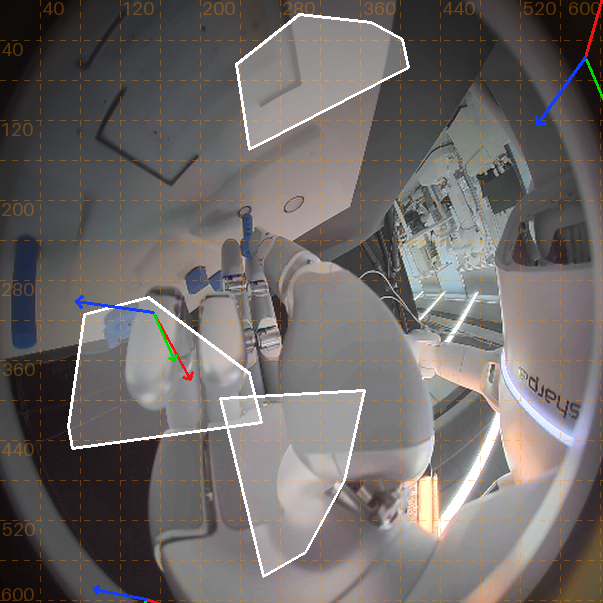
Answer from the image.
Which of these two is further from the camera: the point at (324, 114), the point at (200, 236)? The point at (200, 236).
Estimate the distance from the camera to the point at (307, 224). 22.0 cm.
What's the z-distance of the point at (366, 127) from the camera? 10.1 cm.
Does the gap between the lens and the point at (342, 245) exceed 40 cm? Yes.
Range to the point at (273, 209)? 14.7 cm.
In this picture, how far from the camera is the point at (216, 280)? 19.9 cm.
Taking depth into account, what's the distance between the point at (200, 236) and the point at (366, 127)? 15.4 cm.
